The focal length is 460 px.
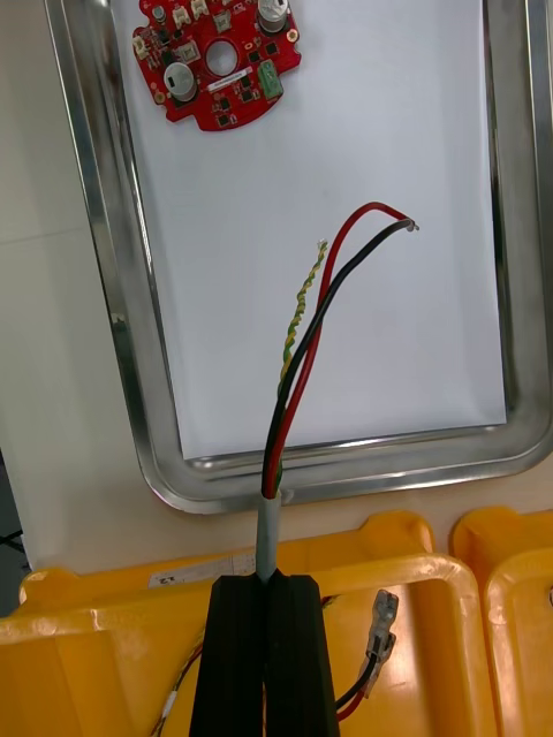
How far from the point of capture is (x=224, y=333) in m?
0.291

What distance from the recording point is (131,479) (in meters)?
0.312

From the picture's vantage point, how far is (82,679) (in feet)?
1.096

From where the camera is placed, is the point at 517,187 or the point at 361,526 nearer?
the point at 517,187

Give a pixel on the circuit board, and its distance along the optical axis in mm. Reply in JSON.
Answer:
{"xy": [218, 59], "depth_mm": 261}

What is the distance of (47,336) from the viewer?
0.983 feet

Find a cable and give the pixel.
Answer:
(301, 344)

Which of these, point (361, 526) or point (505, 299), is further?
point (361, 526)

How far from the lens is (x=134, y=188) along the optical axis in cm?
27.6

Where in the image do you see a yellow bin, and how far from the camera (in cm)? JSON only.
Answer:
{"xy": [414, 564], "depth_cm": 24.1}

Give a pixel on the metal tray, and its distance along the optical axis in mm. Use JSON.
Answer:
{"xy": [345, 479], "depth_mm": 275}

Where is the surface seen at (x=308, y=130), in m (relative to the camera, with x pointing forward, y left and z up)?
(0.269, -0.025, 0.142)

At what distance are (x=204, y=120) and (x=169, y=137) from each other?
0.92 inches

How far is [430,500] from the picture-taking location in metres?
0.306

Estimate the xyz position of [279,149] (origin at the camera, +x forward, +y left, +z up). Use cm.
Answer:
(27.2, -0.8, 13.2)

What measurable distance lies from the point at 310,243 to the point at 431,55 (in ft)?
0.414

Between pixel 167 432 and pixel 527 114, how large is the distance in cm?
27.5

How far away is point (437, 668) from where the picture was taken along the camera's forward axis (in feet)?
0.997

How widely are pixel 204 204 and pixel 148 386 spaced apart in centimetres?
11.7

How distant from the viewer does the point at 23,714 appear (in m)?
0.289
